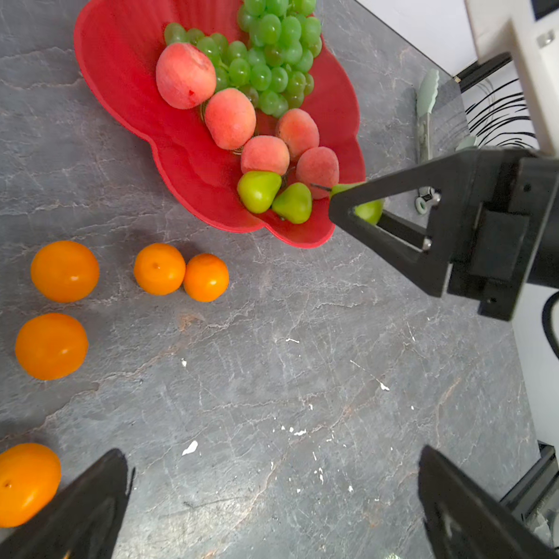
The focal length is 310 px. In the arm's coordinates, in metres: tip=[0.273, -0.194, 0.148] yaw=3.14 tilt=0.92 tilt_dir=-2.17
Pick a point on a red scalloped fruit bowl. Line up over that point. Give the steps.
Red scalloped fruit bowl: pixel (120, 43)
Where the gripper would land: (147, 411)
Error right in the picture: about -0.046 m
Error up in the picture: about 0.227 m
Picture right, in the arm's axes = (cos(yaw), sin(yaw)) = (cos(3.14), sin(3.14)) = (-1.000, 0.002)
Picture up, in the arm's axes = (-sin(yaw), cos(yaw)) = (-0.002, -1.000)
Move = error right * picture right + error up * picture up = -0.046 * (-1.000, 0.002) + 0.227 * (-0.002, -1.000) = (0.046, -0.227) m
Goal = tip + move = (0.273, -0.194) + (0.046, -0.227) = (0.319, -0.421) m
Length of the move = sqrt(0.046^2 + (-0.227)^2) = 0.232 m
Lined up already (within 0.02 m)? 0.232 >= 0.02, so no
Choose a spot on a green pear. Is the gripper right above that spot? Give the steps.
Green pear: pixel (291, 206)
Where the gripper would land: (147, 411)
Error right in the picture: about 0.086 m
Error up in the picture: about 0.142 m
Picture right, in the arm's axes = (cos(yaw), sin(yaw)) = (cos(3.14), sin(3.14)) = (-1.000, 0.002)
Picture up, in the arm's axes = (-sin(yaw), cos(yaw)) = (-0.002, -1.000)
Move = error right * picture right + error up * picture up = 0.086 * (-1.000, 0.002) + 0.142 * (-0.002, -1.000) = (-0.086, -0.142) m
Goal = tip + move = (0.273, -0.194) + (-0.086, -0.142) = (0.187, -0.336) m
Length of the move = sqrt((-0.086)^2 + (-0.142)^2) = 0.166 m
Lined up (within 0.02 m)? 0.166 >= 0.02, so no
